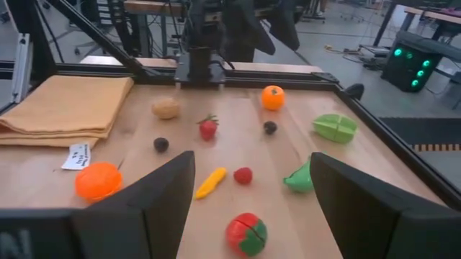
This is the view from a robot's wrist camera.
| L/R of the strawberry near (x=209, y=124) w.r.t. gripper | Left. |
